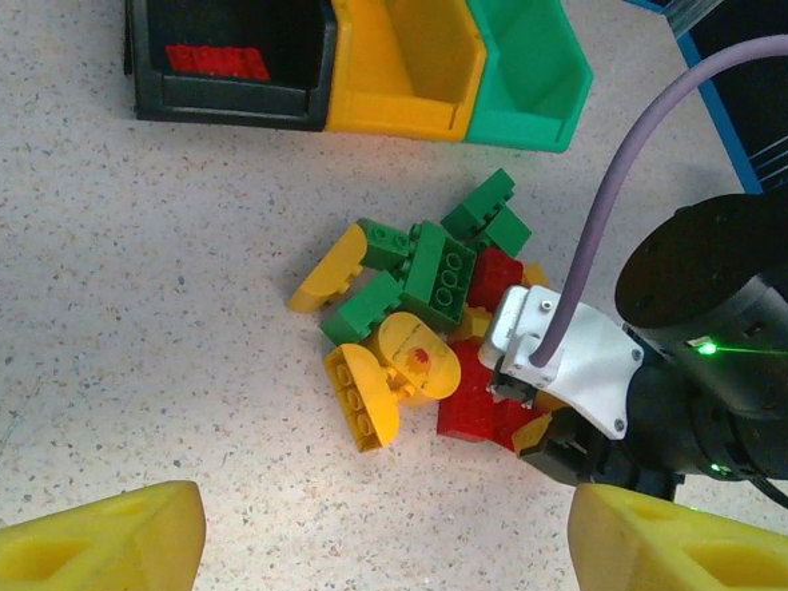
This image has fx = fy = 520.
relative to the yellow bin at 412,56, is the red lego at 498,270 down or up in the photo
down
Relative to the gripper, is the red lego at 498,270 positioned on the left or the right in this image?
right
Is the gripper situated to the left of the yellow bin at 412,56?
yes
Does a forward translation of 0.1 m carry the gripper's fingertips past the point level with the red lego at 498,270?
no
Picture the gripper moving 0.34 m forward the way it points: would its fingertips end up past the yellow bin at 412,56?
no
